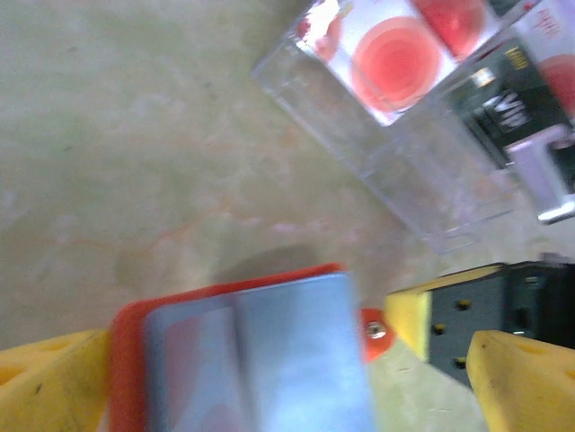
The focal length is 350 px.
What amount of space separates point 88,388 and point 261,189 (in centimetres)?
13.0

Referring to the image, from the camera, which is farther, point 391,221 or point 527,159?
point 391,221

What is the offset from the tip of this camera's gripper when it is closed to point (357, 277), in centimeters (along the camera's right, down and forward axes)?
(4.3, 0.9, 12.8)

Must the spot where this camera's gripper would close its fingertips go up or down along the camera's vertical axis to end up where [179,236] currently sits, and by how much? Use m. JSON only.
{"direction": "up", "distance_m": 0.020}

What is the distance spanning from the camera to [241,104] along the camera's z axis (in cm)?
20.2

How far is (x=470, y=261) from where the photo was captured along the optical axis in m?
0.307

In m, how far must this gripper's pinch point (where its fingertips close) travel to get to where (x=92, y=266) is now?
0.091

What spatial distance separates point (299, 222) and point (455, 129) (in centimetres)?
14.6

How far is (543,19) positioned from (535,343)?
220 mm

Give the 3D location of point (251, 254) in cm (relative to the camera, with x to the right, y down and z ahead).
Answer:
(-1.9, 2.0, 18.3)

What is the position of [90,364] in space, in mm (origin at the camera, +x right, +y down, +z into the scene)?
(-48, 36, 85)

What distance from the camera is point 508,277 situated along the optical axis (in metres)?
0.153

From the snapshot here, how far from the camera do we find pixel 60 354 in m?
0.075

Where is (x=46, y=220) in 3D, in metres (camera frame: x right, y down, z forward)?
(-0.093, 0.002, 0.134)

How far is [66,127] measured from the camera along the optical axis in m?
0.146

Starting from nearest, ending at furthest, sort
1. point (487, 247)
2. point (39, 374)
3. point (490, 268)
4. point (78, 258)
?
point (39, 374) → point (78, 258) → point (490, 268) → point (487, 247)

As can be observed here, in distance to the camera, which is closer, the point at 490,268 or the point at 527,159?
the point at 527,159

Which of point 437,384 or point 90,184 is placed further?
point 437,384

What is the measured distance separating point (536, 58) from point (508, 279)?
0.158 m

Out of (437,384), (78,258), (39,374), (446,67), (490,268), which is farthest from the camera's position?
(437,384)

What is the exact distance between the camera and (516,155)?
6.35 inches

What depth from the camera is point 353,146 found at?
9.86 inches

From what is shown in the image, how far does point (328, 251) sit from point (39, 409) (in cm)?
16.4

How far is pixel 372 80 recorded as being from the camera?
21.9cm

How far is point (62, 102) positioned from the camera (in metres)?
0.148

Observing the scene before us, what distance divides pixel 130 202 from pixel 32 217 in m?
0.036

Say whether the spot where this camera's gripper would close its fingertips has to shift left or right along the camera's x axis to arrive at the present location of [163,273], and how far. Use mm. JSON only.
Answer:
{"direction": "left", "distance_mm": 56}
